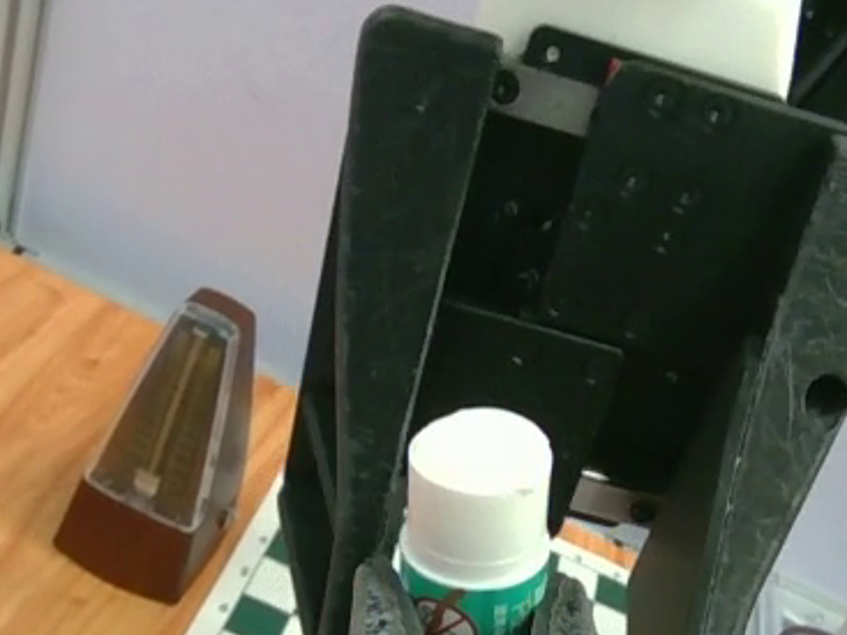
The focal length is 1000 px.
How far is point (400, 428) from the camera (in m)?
0.163
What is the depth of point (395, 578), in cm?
12.7
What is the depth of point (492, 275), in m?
0.186
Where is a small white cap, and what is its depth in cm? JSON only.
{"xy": [476, 458], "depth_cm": 11.9}
